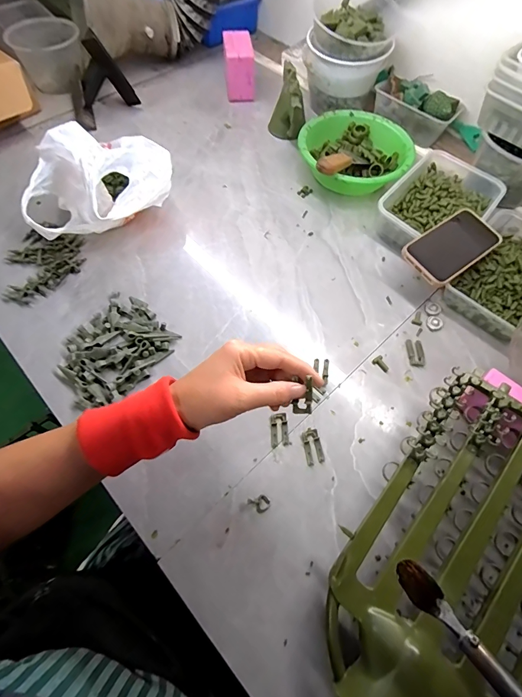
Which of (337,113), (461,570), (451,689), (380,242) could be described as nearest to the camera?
(451,689)

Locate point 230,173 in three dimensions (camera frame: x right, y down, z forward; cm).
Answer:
(-5.7, -33.5, 67.7)

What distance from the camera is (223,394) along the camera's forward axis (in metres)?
0.307

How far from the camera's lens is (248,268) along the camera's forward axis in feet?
1.871

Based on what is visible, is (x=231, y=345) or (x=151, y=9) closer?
(x=231, y=345)

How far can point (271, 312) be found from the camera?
20.89 inches

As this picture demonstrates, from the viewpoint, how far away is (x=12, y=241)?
1.905 feet

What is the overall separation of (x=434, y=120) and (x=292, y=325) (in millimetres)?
526

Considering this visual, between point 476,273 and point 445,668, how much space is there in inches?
19.33

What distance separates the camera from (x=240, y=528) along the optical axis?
0.393 meters

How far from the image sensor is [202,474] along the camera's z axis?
422mm

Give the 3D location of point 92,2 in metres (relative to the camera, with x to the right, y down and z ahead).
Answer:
(-0.314, -0.646, 0.661)

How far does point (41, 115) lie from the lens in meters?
0.738

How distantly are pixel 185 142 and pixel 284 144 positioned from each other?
202 mm

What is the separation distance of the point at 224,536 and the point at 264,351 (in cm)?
21.8

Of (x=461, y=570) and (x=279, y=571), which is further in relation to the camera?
(x=279, y=571)

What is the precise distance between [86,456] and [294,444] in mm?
234

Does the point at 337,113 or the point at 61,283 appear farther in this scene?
the point at 337,113

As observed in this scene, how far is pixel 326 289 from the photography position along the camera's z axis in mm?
556

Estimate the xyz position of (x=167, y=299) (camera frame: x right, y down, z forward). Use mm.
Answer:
(-143, -75, 538)

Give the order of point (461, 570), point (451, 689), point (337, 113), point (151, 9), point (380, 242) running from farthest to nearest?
point (151, 9), point (337, 113), point (380, 242), point (461, 570), point (451, 689)

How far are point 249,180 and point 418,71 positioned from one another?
0.464 meters

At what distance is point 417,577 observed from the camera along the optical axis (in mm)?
281
